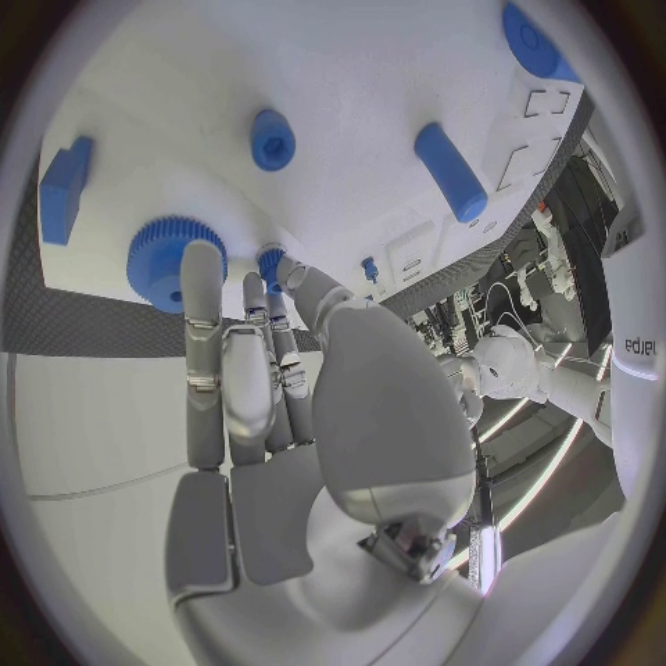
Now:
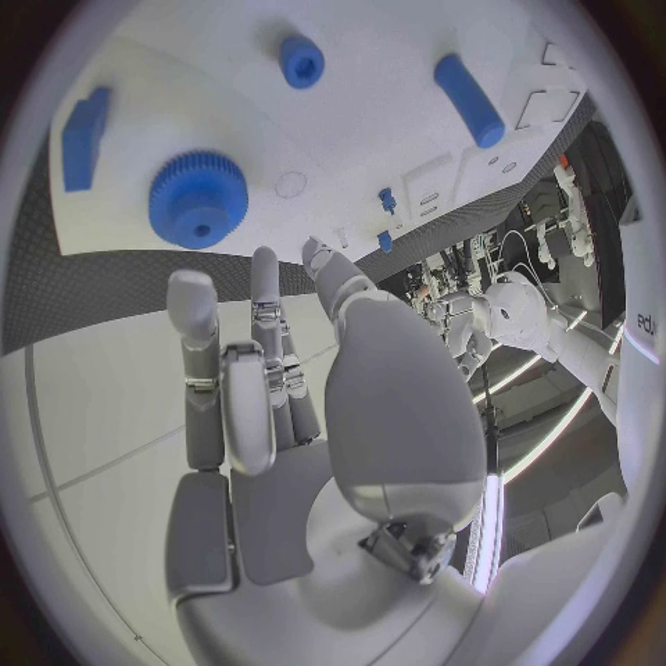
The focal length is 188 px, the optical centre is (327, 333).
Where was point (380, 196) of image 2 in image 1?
[363, 265]
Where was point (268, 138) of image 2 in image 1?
[245, 210]
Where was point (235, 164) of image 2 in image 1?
[214, 232]
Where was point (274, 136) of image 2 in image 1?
[251, 209]
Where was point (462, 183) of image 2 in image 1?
[444, 247]
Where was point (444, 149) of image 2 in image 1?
[426, 217]
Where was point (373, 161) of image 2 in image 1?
[354, 233]
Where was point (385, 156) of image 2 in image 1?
[365, 227]
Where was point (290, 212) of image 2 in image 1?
hidden
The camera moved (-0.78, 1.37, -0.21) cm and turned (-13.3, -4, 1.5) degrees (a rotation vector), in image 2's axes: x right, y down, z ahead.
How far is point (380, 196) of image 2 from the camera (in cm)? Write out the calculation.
Match in image 1: (363, 265)
Lens distortion: too large to triangulate
Depth by eye ≈ 16.8 cm
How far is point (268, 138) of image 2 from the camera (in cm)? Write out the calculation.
Match in image 1: (245, 210)
Lens distortion: too large to triangulate
Depth by eye ≈ 7.7 cm
